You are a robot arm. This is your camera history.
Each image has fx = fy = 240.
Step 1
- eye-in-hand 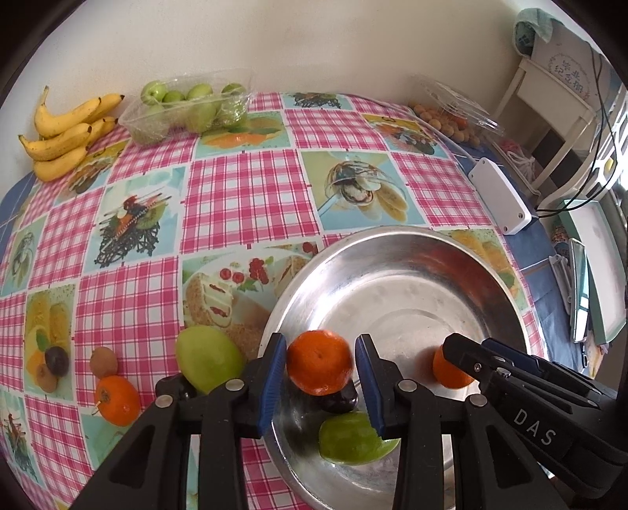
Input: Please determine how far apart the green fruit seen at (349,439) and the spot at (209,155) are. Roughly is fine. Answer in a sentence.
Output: The estimated distance from the spot at (209,155) to the green fruit seen at (349,439) is 30 centimeters.
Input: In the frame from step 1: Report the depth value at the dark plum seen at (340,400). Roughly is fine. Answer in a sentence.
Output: Measured from the camera, the dark plum seen at (340,400) is 14 centimeters away.
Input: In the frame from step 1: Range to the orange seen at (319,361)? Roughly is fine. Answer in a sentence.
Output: Seen from the camera, the orange seen at (319,361) lies at a depth of 11 centimeters.
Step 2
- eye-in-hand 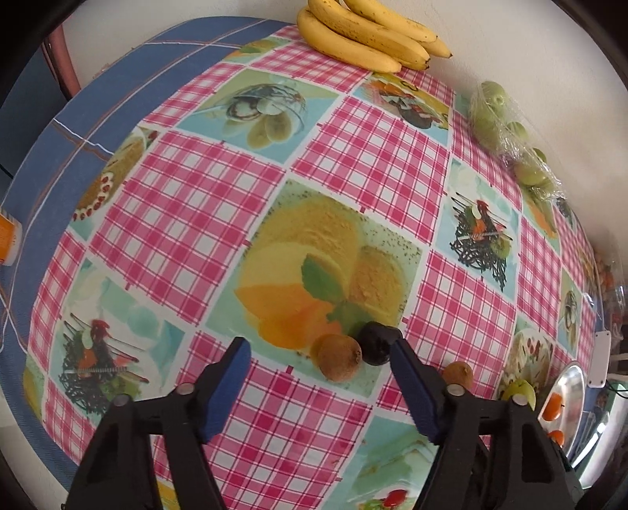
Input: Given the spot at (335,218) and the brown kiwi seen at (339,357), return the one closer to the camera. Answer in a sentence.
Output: Depth-wise, of the spot at (335,218) and the brown kiwi seen at (339,357), the nearer is the brown kiwi seen at (339,357).
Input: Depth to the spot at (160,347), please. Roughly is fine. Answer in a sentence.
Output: In camera coordinates, the spot at (160,347) has a depth of 12 centimeters.
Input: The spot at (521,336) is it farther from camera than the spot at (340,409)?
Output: Yep.
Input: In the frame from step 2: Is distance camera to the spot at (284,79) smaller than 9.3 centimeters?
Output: Nope.
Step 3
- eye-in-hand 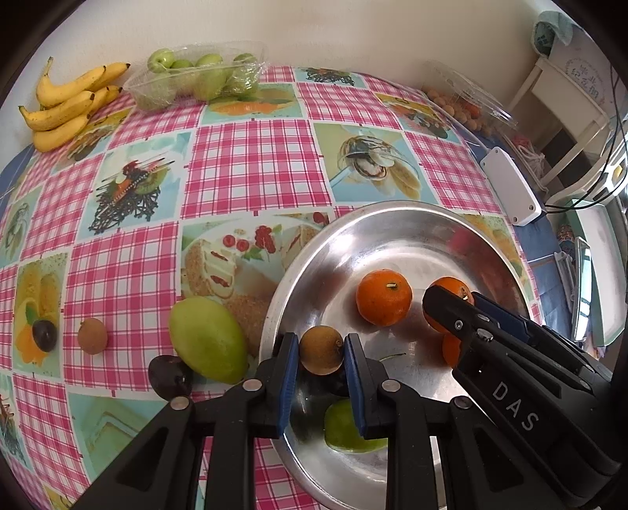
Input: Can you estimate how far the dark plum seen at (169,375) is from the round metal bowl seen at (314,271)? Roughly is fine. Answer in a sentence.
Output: distance from the round metal bowl seen at (314,271) to the dark plum seen at (169,375) is roughly 10 centimeters
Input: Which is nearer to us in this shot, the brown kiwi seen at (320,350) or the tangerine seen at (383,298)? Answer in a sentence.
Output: Between the brown kiwi seen at (320,350) and the tangerine seen at (383,298), the lens is nearest to the brown kiwi.
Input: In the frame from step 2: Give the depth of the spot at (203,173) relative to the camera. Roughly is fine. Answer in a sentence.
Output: Measured from the camera, the spot at (203,173) is 15 centimeters away.
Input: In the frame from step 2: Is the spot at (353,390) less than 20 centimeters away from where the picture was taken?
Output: Yep.
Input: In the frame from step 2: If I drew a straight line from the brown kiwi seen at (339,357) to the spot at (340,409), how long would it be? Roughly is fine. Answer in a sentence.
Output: The distance from the brown kiwi seen at (339,357) to the spot at (340,409) is 4 centimeters.
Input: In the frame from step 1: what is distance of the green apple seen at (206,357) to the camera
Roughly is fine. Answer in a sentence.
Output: The depth of the green apple seen at (206,357) is 12 centimeters.
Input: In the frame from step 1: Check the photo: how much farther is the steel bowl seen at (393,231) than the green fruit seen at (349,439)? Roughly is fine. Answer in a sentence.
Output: The distance from the camera to the steel bowl seen at (393,231) exceeds that to the green fruit seen at (349,439) by 6 centimeters.
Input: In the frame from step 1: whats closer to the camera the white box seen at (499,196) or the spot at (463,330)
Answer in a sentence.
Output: Between the white box seen at (499,196) and the spot at (463,330), the lens is nearest to the spot at (463,330).
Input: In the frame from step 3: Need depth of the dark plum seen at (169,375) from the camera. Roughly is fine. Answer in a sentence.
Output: Along the camera's viewing axis, the dark plum seen at (169,375) is 11 centimeters out.
